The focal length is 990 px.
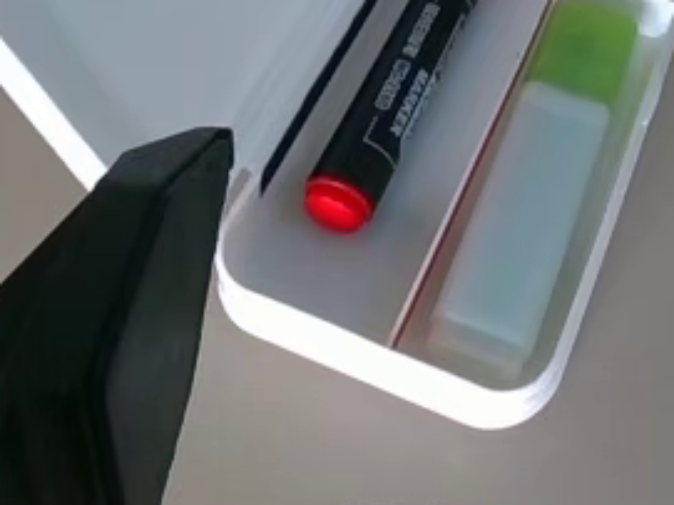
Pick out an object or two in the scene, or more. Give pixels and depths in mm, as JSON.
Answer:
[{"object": "black marker", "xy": [421, 63], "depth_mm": 261}, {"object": "lime-green highlighter", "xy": [543, 172], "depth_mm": 254}]

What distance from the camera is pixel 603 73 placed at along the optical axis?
0.880 ft

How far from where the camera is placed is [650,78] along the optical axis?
0.271 metres

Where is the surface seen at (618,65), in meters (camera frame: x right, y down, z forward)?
(0.080, -0.053, 0.270)

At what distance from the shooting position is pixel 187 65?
0.229 m

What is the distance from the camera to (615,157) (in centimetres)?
25.8

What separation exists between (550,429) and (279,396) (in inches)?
2.47

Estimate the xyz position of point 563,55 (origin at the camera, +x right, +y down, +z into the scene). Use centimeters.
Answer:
(6.4, -5.5, 26.9)

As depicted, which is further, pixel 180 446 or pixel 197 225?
pixel 180 446

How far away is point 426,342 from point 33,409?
0.163 m

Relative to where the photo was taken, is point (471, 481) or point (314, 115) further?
point (314, 115)

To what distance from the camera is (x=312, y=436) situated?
0.228m

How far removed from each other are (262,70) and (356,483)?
105 mm

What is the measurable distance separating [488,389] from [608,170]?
2.77 inches

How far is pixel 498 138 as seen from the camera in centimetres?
26.3

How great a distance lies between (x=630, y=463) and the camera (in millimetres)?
223

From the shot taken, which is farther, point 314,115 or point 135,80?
point 314,115

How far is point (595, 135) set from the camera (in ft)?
0.850
